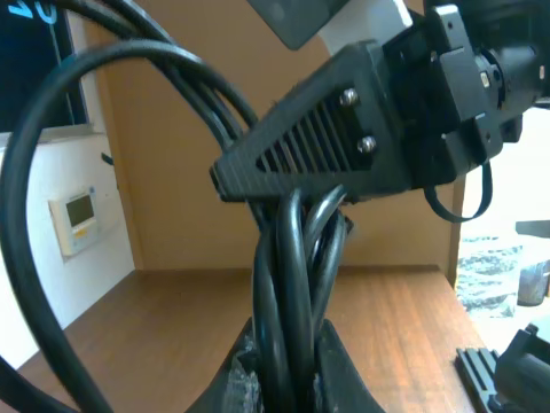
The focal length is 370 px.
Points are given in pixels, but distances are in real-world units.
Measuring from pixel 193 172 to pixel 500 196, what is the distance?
207.5 cm

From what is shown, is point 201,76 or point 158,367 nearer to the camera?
point 201,76

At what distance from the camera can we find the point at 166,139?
93.6cm

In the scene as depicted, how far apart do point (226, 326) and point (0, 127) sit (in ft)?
1.866

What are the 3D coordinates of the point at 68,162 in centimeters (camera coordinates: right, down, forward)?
(-44.0, -9.4, 82.1)

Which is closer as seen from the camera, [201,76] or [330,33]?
[201,76]

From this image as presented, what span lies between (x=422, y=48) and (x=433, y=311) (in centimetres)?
67.0

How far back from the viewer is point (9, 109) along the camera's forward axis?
0.749 m

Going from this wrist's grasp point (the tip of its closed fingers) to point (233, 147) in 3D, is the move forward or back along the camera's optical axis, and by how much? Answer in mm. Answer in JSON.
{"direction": "forward", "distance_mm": 49}

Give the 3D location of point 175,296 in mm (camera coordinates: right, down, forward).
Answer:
(-228, 208, 877)

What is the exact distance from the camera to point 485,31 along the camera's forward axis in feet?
0.652

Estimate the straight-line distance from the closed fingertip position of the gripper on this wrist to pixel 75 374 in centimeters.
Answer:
5.8

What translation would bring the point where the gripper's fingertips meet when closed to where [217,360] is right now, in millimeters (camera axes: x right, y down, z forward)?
(-102, 228, 543)

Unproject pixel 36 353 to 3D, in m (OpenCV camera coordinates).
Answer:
(-0.440, 0.272, 0.710)

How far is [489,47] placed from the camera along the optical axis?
0.195m

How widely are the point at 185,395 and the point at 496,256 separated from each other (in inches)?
79.86

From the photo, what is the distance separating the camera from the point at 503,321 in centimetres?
203.2

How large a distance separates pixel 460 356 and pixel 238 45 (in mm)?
748

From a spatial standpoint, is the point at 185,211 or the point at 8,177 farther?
the point at 185,211

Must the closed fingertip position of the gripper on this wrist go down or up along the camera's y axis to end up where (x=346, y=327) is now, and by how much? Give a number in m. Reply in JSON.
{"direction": "down", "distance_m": 0.192}

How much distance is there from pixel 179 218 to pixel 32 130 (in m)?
0.912

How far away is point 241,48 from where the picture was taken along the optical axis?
2.737 feet

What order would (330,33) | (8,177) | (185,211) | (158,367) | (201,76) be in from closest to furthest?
1. (8,177)
2. (201,76)
3. (330,33)
4. (158,367)
5. (185,211)

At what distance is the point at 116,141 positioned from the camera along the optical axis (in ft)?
3.171

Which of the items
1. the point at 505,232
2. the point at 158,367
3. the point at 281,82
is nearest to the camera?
the point at 158,367

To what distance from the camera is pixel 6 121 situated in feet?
2.427

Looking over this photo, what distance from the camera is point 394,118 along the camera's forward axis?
0.513 ft
